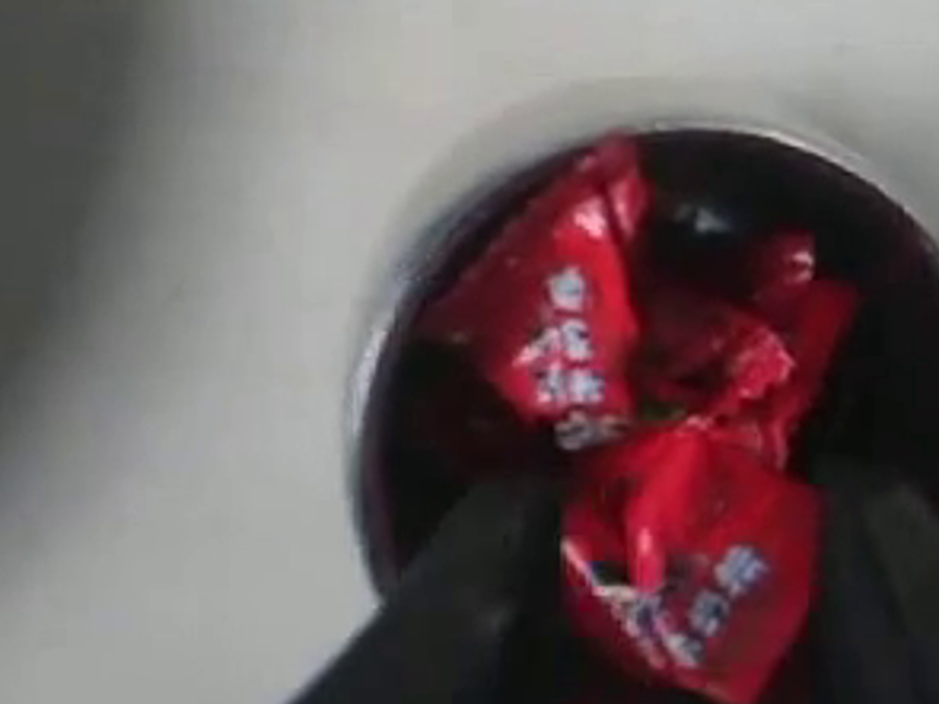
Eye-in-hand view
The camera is 22.6 cm above the tabletop.
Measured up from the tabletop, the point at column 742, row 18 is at 0.0 cm.
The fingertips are 11.0 cm off the tabletop.
